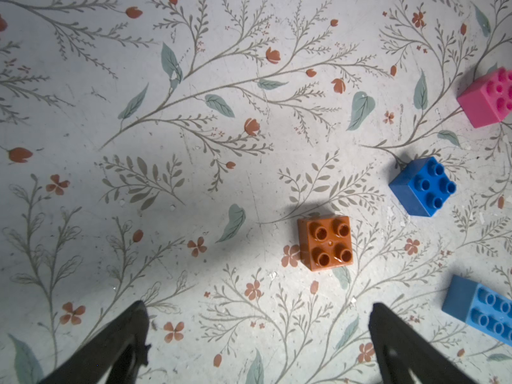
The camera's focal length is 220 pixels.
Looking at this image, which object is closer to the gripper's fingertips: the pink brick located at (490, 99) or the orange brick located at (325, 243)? orange brick
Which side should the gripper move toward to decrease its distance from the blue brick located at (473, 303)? right
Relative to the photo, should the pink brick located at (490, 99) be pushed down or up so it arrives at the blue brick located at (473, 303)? down
